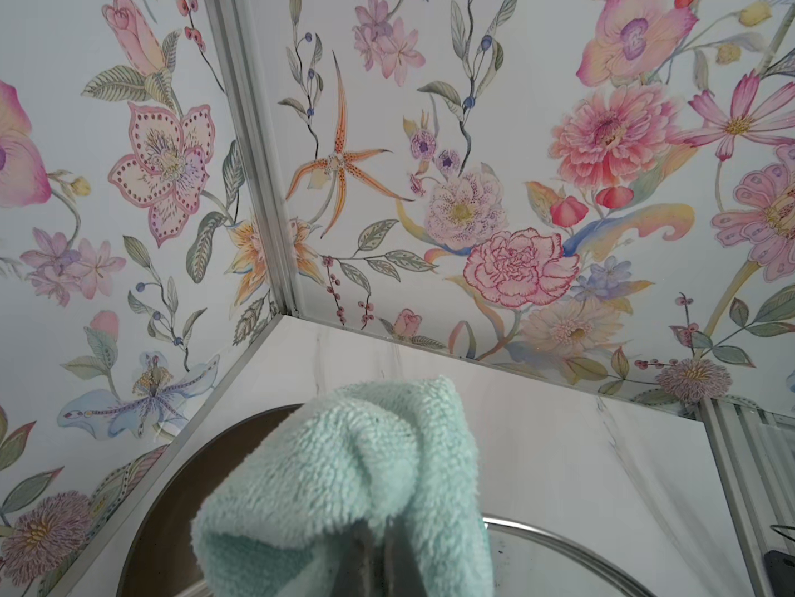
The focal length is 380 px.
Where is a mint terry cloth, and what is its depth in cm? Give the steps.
Location: (371, 455)
Edges: (191, 540), (481, 521)
Span in pixels = √((481 - 191)² + (540 - 521)²) = 291 px
Actual span ≈ 7.0 cm
Distance = focal length · actual span / span in pixels = 380 · 7.0 / 291 = 9.1 cm
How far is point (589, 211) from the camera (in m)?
0.485
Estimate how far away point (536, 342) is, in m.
0.634
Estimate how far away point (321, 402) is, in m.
0.096
